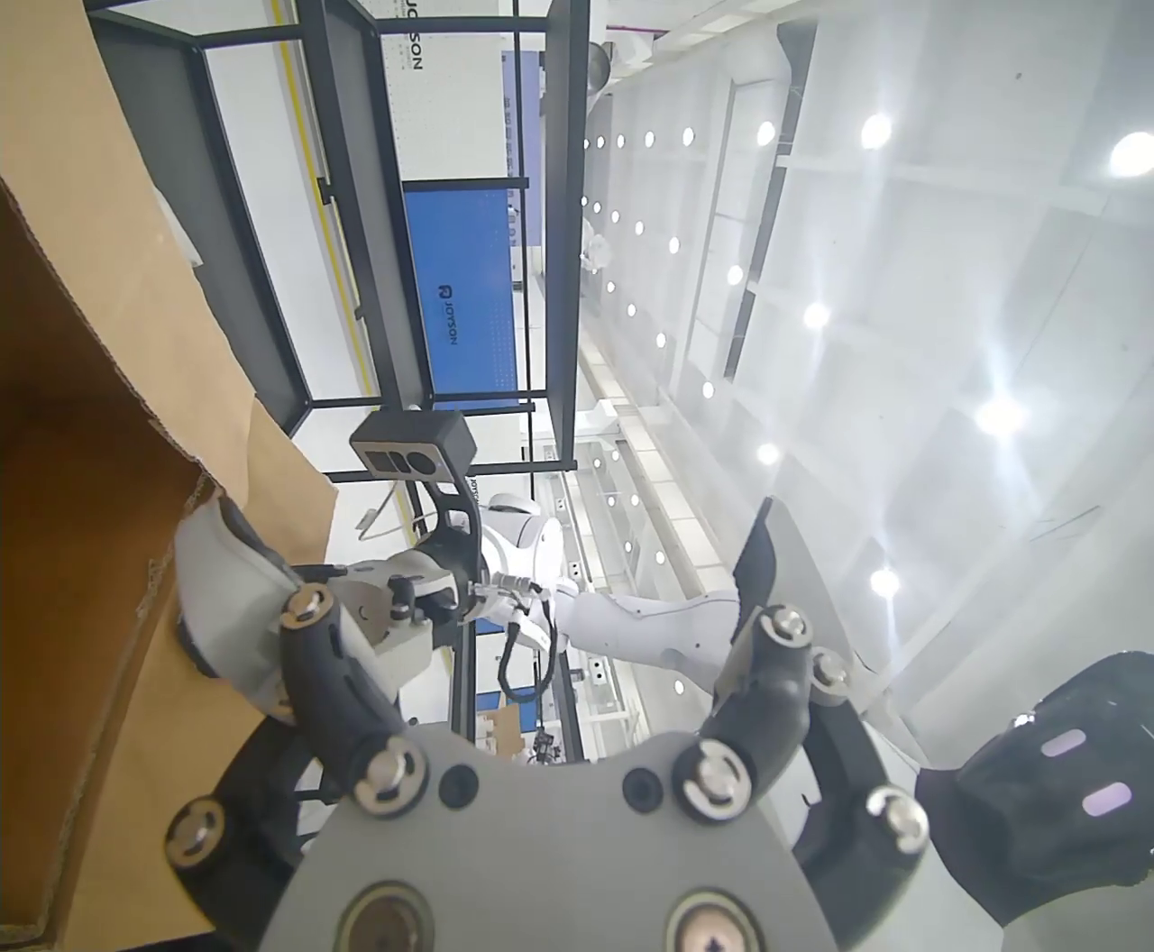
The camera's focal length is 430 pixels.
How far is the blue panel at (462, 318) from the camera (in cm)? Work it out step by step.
Actual span ≈ 126.6 cm
Edge pixels: (457, 190), (466, 393)
Span in pixels = √((466 − 457)² + (393 − 190)²) = 203 px
Depth = focal length × actual span / span in pixels = 430 × 126.6 / 203 = 268.2 cm
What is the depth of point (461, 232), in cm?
252.4
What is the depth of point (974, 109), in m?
2.566
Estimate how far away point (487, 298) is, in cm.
280.0
